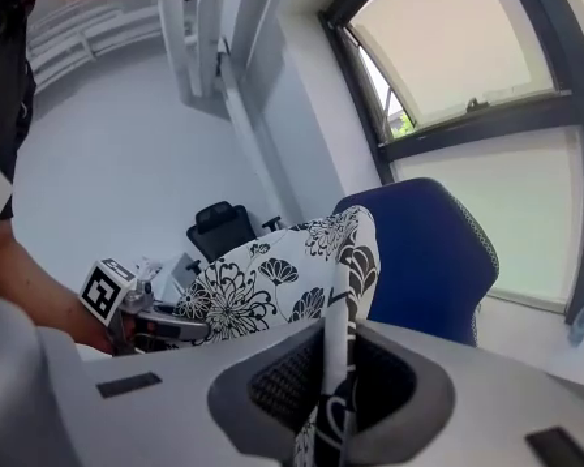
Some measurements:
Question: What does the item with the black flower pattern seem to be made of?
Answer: Fabric

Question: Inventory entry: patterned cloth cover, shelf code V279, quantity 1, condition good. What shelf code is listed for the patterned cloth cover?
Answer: V279

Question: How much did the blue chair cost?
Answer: The photo doesn't show what the blue chair cost, so I can't tell.

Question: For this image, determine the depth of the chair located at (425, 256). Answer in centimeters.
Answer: 35.1 centimeters

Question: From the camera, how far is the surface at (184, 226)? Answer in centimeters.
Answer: 161.6 centimeters

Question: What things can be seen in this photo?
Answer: A floral cloth, gripper jaws, a blue chair, a black office chair, a person's arm, a handheld gripper with a marker cube, and windows with blinds.

